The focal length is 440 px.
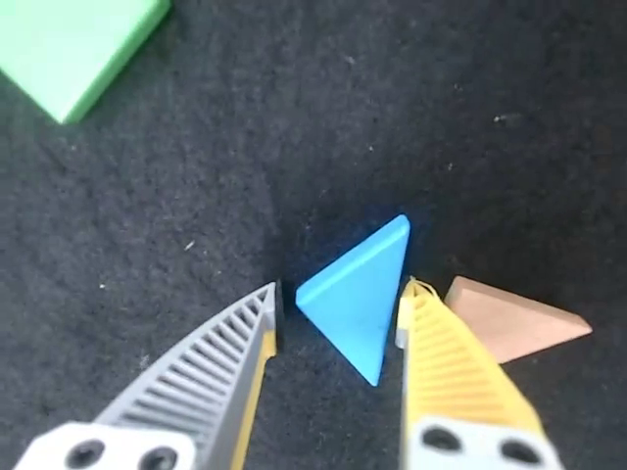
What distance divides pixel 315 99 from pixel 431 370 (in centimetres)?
6.4

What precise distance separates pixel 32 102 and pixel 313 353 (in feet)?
0.312

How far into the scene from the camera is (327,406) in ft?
0.438

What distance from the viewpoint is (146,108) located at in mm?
103

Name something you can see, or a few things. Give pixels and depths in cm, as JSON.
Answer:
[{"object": "tan triangle", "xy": [514, 324], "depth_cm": 11.2}, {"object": "blue triangle", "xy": [358, 288], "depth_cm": 11.2}]

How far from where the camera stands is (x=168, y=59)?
0.099 m

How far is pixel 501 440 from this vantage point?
73mm

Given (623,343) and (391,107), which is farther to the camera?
(623,343)

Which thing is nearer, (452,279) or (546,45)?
(546,45)

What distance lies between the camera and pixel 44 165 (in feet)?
0.358

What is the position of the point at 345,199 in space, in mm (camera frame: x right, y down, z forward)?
(10, -7, 109)

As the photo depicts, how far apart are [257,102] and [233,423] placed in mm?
68

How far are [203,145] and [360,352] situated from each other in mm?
67

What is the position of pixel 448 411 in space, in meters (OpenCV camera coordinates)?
(0.027, 0.034, 0.083)

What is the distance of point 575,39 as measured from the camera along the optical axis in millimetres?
94

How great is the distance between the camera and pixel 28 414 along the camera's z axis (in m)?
0.140

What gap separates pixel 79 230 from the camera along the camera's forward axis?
115 millimetres
